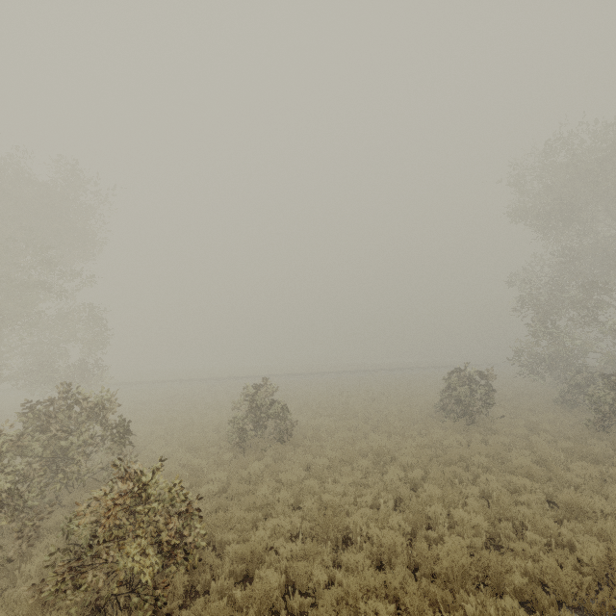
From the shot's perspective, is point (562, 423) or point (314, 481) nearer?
point (314, 481)

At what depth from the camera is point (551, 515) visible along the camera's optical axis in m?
7.91

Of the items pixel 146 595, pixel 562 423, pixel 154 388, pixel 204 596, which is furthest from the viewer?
pixel 154 388

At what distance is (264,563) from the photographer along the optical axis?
6551 mm

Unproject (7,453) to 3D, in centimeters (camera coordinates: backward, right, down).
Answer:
(-792, -774, 375)

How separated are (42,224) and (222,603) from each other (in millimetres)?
24728

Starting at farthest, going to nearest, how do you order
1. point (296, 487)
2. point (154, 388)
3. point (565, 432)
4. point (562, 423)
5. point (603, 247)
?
point (154, 388) → point (603, 247) → point (562, 423) → point (565, 432) → point (296, 487)

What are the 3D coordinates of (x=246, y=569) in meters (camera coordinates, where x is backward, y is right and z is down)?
(-6.46, -1.28, 5.48)

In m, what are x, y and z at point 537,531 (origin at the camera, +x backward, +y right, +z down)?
(-7.17, 5.35, 5.21)

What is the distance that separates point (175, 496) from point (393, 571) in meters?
4.49

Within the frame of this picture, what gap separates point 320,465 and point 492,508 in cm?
556

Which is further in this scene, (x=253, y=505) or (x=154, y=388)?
(x=154, y=388)

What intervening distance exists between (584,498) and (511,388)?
19880 millimetres

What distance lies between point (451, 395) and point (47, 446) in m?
17.4

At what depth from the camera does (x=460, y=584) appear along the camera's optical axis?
583 centimetres

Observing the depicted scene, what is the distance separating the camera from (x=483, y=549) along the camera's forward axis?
7008 mm

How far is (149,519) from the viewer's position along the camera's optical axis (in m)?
5.36

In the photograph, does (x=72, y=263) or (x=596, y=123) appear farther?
(x=72, y=263)

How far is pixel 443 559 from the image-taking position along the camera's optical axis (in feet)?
20.2

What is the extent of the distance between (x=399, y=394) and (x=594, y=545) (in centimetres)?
2016

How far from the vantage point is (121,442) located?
9.91m

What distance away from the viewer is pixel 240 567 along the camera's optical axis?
6.33 m

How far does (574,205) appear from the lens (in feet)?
65.5
